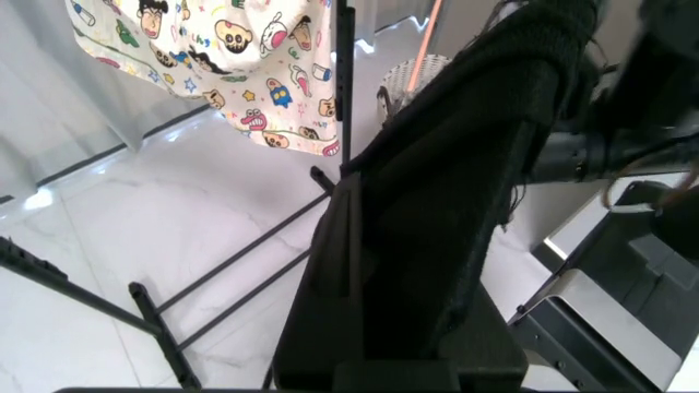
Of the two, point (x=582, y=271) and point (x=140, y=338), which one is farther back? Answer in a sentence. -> Comparing point (x=140, y=338) and point (x=582, y=271), the more distant object is point (x=140, y=338).
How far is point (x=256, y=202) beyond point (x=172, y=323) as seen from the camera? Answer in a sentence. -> The front-to-back separation from point (x=172, y=323) back to point (x=256, y=202) is 240 mm.
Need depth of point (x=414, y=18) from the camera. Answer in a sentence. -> Point (x=414, y=18) sits 1990 mm from the camera.
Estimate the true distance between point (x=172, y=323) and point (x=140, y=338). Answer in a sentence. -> Taking depth into account, point (x=172, y=323) and point (x=140, y=338) are 92 mm apart.
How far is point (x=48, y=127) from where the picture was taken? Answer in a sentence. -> The estimated depth of point (x=48, y=127) from the camera is 1191 mm.
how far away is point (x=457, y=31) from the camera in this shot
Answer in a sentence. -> Point (x=457, y=31) lies at roughly 1634 mm from the camera.
